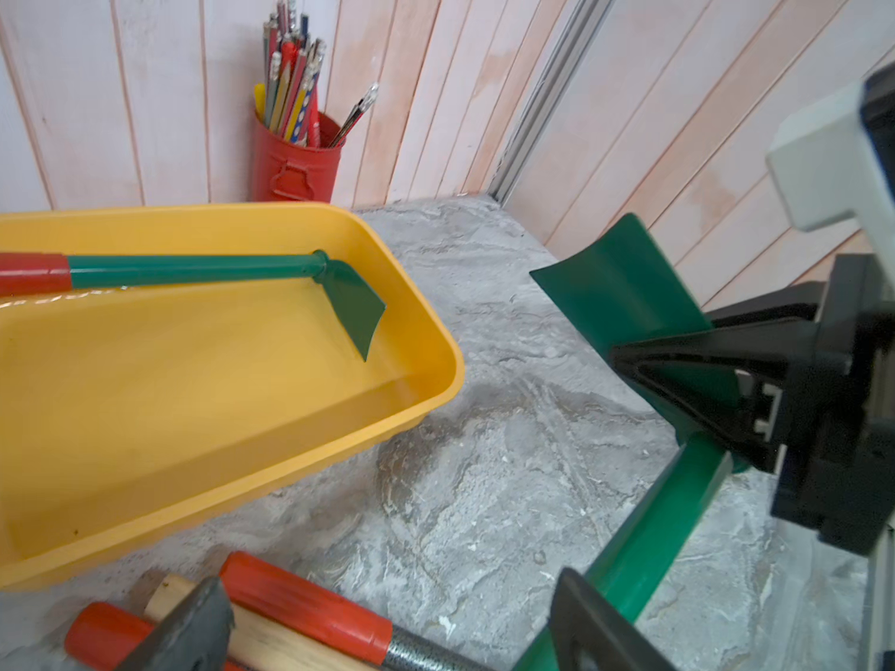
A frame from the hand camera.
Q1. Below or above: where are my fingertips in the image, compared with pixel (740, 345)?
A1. below

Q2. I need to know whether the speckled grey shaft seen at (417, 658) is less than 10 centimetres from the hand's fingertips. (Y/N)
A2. N

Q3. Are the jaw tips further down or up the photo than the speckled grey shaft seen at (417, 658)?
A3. up

